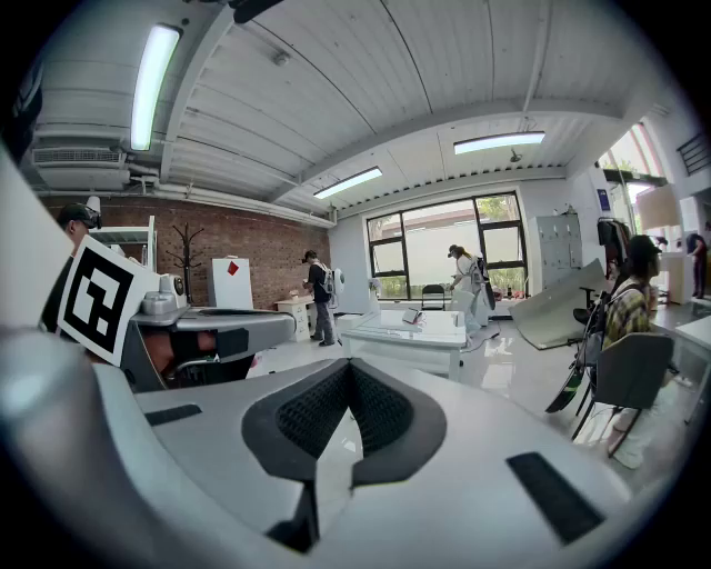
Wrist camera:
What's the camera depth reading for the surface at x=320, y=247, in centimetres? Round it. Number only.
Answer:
447
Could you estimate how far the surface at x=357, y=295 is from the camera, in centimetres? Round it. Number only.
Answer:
441
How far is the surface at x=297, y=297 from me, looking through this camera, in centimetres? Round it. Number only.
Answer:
365
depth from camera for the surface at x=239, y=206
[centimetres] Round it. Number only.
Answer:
249
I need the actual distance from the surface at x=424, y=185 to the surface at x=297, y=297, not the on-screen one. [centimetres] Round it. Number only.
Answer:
371
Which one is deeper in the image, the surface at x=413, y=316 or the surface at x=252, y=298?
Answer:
surface at x=252, y=298
